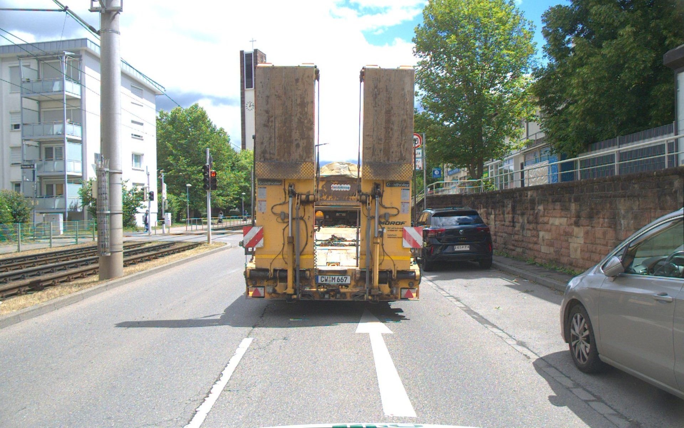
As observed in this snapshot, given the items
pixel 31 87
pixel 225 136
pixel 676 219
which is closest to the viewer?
pixel 676 219

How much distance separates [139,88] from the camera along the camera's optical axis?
5163 cm

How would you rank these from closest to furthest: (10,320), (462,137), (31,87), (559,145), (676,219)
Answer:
1. (676,219)
2. (10,320)
3. (559,145)
4. (462,137)
5. (31,87)

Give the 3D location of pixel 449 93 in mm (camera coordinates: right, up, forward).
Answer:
(4382, 4757, 24636)

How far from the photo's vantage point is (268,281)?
840cm

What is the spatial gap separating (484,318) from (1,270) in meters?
14.5

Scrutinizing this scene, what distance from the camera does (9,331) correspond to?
728 cm

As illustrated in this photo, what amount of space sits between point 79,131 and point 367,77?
42.0 metres

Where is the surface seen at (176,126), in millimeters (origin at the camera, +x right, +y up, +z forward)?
(-19799, 9218, 66417)

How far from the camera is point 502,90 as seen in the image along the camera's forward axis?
2594cm

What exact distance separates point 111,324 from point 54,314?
135 centimetres

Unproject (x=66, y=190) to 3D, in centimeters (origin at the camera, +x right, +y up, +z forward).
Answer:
(-2201, 145, 4506)

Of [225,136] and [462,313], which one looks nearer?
[462,313]

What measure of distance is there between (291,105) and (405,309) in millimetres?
3484

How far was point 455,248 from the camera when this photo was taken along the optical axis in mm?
14363

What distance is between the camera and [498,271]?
554 inches

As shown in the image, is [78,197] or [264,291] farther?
[78,197]

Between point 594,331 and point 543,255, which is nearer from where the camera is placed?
point 594,331

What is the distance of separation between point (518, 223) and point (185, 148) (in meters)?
58.0

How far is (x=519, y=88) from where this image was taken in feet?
78.2

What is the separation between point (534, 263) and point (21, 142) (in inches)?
1753

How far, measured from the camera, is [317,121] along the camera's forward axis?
8.21m

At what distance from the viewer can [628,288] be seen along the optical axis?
4.79 metres
